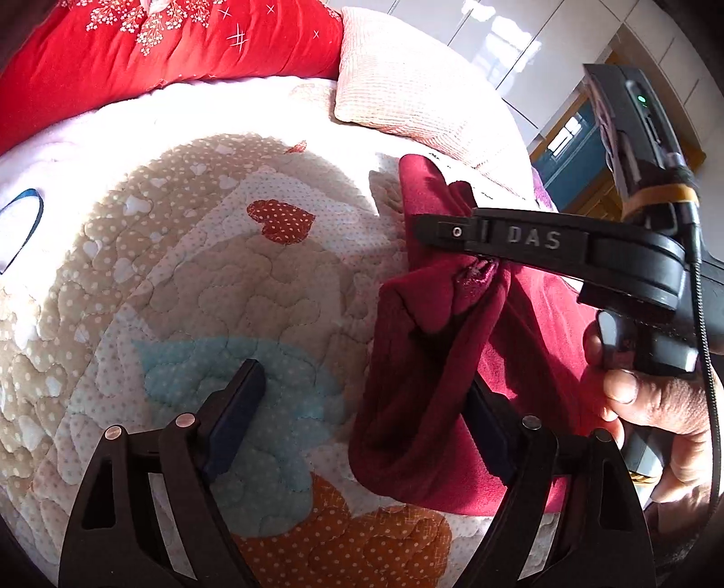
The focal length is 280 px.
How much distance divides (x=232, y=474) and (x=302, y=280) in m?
0.104

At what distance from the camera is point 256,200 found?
0.563 ft

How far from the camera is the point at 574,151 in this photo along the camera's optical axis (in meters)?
1.964

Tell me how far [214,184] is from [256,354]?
0.404ft

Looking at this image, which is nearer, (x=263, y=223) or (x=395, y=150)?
(x=263, y=223)

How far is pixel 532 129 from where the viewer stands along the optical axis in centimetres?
139.5

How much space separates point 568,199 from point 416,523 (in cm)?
347.9

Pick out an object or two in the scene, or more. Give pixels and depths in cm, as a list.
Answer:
- quilted bedspread (235, 289): 13.0 cm
- dark red garment (421, 389): 11.4 cm

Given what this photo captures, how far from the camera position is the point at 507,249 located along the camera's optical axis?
0.299 ft

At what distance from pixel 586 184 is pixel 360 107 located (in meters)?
3.322

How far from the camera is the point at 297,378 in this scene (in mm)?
119

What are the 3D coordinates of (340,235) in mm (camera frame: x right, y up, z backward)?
(-12, 41, -185)

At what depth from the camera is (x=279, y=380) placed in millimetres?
115

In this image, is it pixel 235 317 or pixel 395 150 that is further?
pixel 395 150

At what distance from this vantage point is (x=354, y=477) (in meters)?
0.101

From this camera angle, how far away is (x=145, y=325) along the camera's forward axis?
97 millimetres

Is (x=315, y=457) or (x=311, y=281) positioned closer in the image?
(x=315, y=457)

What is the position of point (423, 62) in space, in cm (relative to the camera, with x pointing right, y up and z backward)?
(8.8, 31.6, -27.0)
